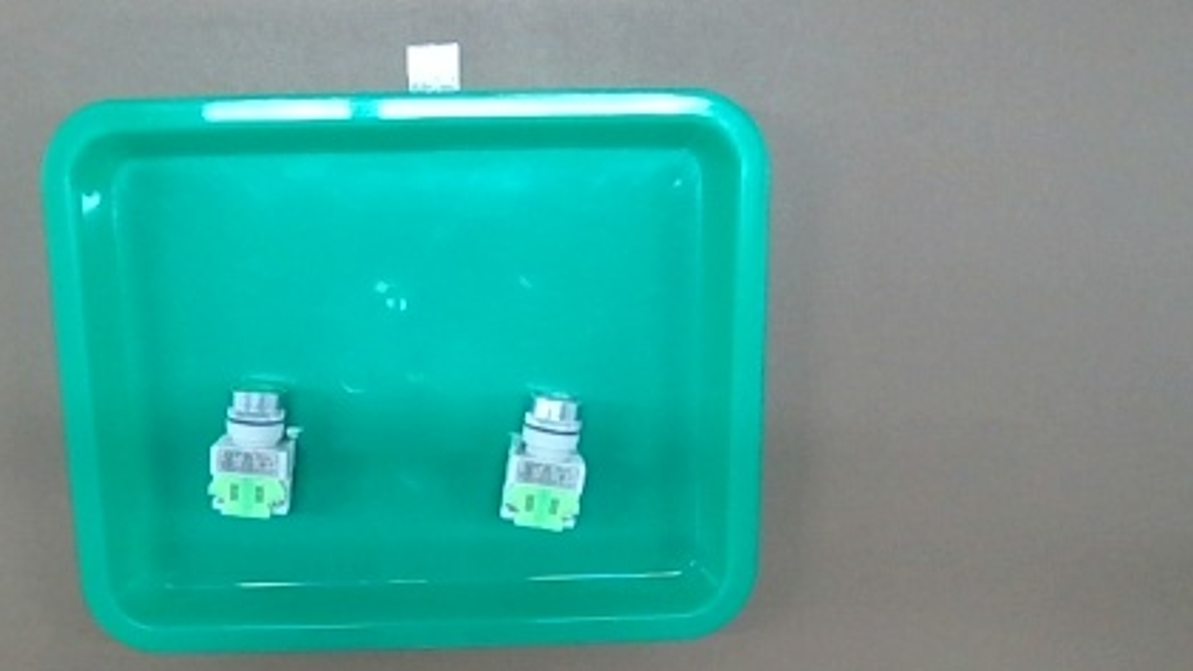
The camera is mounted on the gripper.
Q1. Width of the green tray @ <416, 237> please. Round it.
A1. About 33 centimeters

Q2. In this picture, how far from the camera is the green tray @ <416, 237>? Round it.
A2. About 54 centimeters

